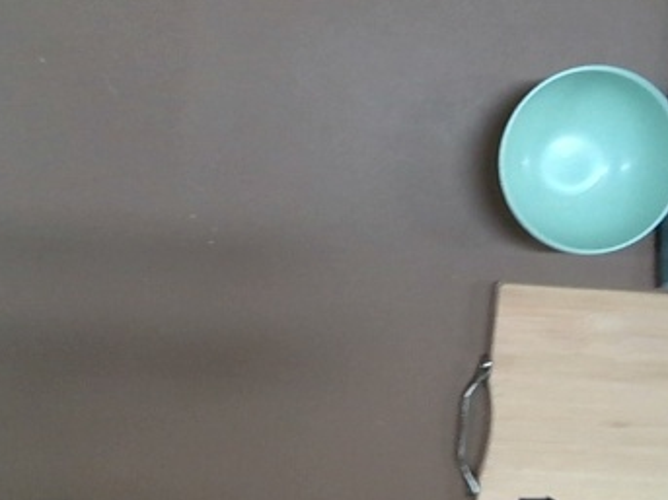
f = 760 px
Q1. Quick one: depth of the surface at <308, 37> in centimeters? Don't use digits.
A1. Fifty-seven centimetres

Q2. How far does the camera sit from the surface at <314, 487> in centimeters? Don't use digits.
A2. Sixty-one centimetres

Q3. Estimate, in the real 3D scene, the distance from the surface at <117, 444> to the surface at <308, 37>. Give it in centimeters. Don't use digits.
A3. Thirty-five centimetres

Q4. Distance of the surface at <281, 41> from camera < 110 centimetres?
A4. Yes

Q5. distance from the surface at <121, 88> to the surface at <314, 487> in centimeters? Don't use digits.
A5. Thirty-five centimetres

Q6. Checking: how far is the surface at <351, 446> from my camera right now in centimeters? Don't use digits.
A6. Sixty centimetres

